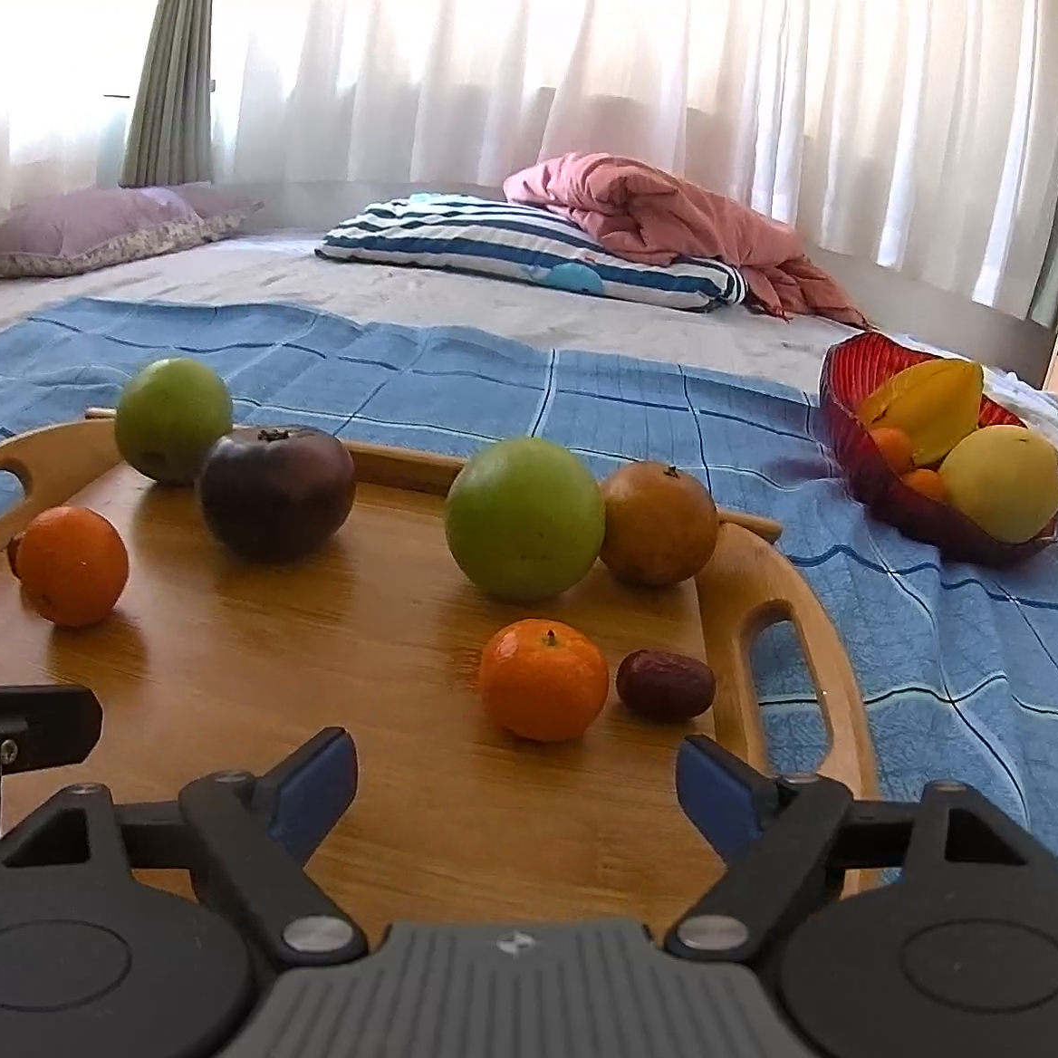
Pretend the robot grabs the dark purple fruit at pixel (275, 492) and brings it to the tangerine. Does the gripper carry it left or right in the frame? right
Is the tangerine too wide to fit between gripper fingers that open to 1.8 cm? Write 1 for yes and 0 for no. 1
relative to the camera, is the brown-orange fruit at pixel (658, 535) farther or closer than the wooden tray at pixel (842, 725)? farther
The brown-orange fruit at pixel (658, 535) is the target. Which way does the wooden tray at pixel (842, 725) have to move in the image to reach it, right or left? left
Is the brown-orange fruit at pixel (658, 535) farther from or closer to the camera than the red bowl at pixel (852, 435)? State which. closer
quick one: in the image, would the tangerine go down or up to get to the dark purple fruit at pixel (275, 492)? up
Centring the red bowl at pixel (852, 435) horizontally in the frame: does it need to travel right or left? left
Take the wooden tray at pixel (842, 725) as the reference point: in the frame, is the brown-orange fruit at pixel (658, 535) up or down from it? up
